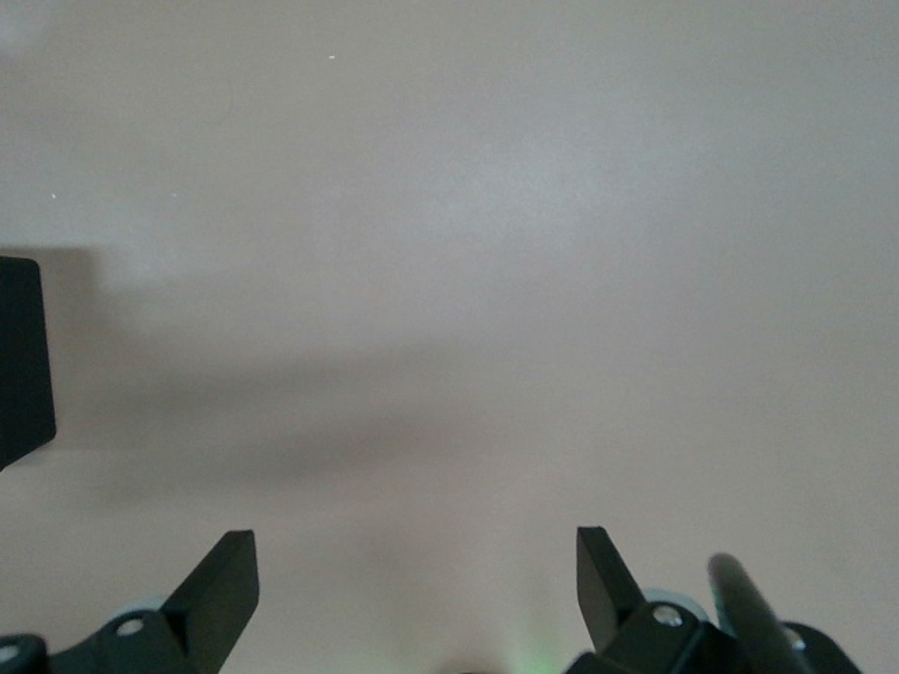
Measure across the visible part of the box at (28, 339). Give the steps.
Actual span ≈ 22.4 cm
Opposite edges: (28, 259), (28, 454)
Span in pixels = 454 − 259 = 195 px
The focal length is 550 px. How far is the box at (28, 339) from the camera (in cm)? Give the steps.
Distance from the camera = focal length × actual span / span in pixels = 550 × 22.4 / 195 = 63.2 cm
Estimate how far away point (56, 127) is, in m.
0.625
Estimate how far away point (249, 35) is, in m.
0.610
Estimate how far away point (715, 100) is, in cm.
61.8
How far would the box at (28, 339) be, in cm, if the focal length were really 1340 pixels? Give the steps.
Distance from the camera = focal length × actual span / span in pixels = 1340 × 22.4 / 195 = 153.9 cm
